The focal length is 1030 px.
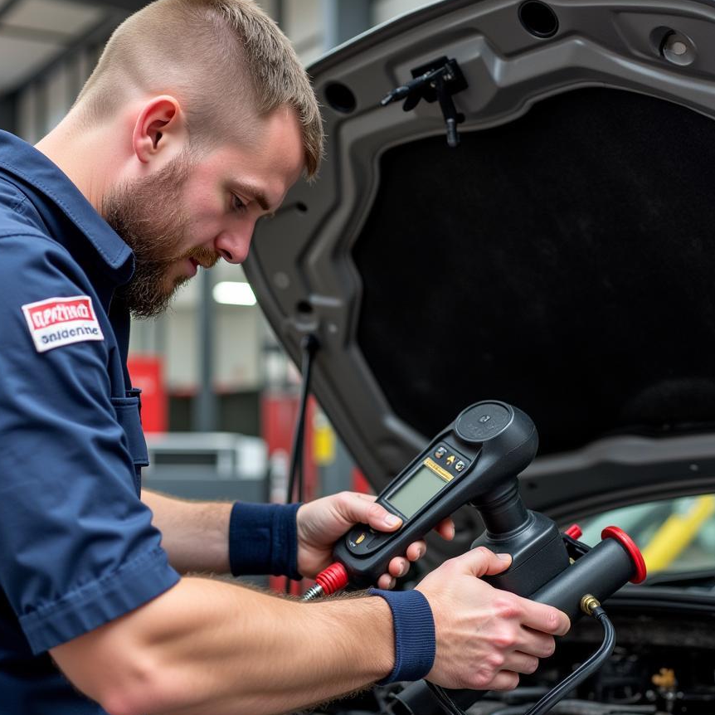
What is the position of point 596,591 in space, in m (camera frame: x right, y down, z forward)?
(0.34, 0.33, 1.44)

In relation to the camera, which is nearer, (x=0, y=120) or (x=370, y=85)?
(x=370, y=85)

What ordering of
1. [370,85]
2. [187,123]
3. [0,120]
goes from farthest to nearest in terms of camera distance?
[0,120] > [370,85] > [187,123]

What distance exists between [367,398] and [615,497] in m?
0.57

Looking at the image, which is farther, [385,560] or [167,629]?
[385,560]

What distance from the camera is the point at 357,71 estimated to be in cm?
181

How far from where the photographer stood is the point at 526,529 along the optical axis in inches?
58.3

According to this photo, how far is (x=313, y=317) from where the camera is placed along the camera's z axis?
224 cm

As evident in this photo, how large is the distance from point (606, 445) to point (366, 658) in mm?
1093

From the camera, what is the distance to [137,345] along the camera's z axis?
1524 centimetres

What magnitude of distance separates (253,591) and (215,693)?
13 cm

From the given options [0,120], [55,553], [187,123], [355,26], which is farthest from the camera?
[0,120]

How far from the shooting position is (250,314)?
16563 mm

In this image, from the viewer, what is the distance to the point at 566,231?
185 cm

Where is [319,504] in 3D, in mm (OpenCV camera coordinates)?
(-63, 246, 1725)

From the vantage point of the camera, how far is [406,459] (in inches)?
89.5

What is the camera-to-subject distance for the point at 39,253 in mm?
1107

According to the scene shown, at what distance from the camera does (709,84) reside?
4.76ft

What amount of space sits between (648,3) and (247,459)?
7055 millimetres

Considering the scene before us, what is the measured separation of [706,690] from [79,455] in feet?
4.50

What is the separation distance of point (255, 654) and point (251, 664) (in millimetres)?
11

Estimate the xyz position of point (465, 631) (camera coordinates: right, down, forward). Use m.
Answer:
(0.14, 0.34, 1.29)

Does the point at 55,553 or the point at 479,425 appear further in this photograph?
the point at 479,425
